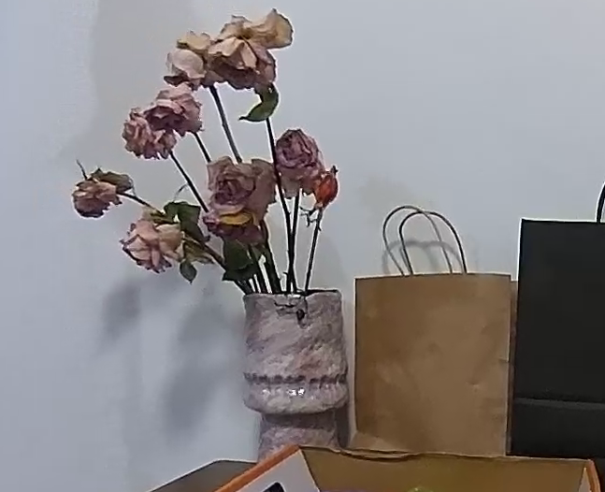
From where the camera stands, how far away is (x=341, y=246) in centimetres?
94.0

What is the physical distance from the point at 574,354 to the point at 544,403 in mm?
63

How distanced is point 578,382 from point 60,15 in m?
1.072

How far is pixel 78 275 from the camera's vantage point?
113.5 cm

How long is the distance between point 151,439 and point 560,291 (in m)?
0.677

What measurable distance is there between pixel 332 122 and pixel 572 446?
20.95 inches

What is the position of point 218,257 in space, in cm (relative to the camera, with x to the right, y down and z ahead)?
(-10.5, 1.3, 86.8)

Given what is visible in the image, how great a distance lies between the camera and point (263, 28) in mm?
664

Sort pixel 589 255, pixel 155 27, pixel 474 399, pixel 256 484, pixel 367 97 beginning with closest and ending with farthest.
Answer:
pixel 256 484
pixel 589 255
pixel 474 399
pixel 367 97
pixel 155 27

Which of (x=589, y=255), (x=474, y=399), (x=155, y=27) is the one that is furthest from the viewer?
(x=155, y=27)

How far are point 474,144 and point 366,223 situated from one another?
177mm

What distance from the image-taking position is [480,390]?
0.775m

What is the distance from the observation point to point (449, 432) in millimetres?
782

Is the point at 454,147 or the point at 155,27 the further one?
the point at 155,27

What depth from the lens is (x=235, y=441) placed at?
3.267 feet

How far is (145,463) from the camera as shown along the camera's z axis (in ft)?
3.494

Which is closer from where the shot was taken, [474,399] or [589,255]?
[589,255]

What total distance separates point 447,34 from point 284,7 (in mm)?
250

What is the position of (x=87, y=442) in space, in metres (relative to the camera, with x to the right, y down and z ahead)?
(-0.376, 0.317, 1.119)

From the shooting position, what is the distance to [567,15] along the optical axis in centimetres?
83.0

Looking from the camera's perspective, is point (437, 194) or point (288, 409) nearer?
point (288, 409)

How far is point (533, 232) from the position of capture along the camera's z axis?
73.7cm

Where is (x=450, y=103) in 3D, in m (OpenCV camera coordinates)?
(0.185, -0.192, 0.887)
